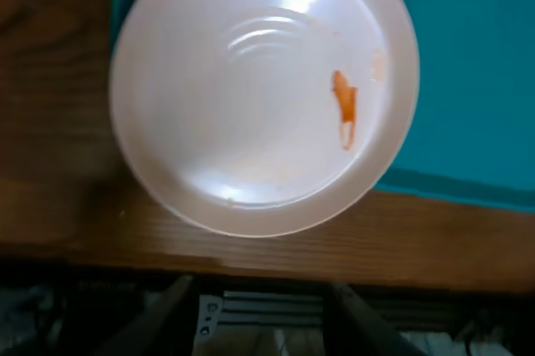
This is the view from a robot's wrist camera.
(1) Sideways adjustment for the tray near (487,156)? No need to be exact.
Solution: Right: 8 in.
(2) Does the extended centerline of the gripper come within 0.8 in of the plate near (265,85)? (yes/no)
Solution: No.
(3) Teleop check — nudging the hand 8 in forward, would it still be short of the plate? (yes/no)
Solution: No.
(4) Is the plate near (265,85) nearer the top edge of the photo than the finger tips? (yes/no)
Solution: Yes.
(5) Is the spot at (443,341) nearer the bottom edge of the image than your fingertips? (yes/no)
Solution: Yes.
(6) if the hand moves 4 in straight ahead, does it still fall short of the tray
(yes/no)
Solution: Yes.
